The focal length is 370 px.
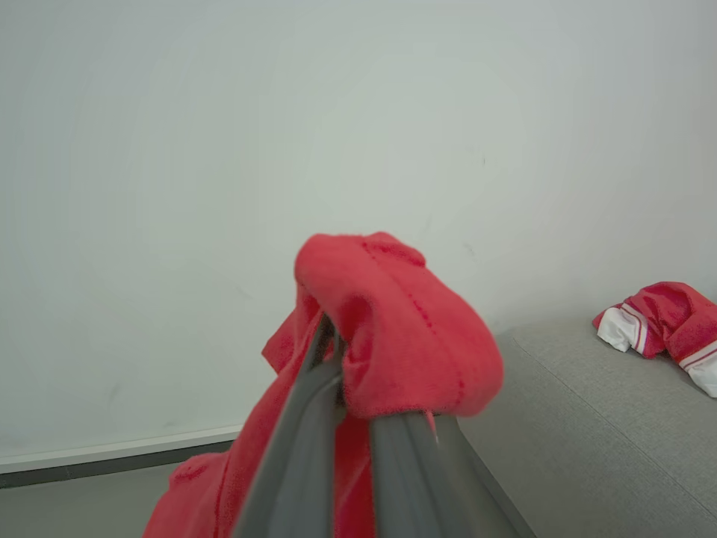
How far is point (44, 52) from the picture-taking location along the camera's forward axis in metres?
0.390

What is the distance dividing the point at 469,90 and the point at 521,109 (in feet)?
0.369

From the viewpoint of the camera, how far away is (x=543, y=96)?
2.105 feet

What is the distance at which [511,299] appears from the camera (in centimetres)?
82.0

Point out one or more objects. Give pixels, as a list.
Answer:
- red cloth [399,328]

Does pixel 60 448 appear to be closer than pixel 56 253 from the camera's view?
No

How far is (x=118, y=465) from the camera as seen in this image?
628mm

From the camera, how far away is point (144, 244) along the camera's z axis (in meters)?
0.508

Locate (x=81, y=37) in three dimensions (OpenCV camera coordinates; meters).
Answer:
(-0.318, -0.266, 0.398)

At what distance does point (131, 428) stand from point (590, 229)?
100.6 cm

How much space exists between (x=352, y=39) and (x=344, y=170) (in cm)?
17.5

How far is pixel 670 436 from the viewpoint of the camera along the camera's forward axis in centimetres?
44.5

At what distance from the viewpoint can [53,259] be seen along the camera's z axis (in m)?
0.472

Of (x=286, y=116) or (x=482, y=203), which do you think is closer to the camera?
(x=286, y=116)

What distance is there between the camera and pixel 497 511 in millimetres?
675

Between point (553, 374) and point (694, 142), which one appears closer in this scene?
point (553, 374)

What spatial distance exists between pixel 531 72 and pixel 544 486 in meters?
0.652

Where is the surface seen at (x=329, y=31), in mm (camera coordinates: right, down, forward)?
(-39, -316, 491)
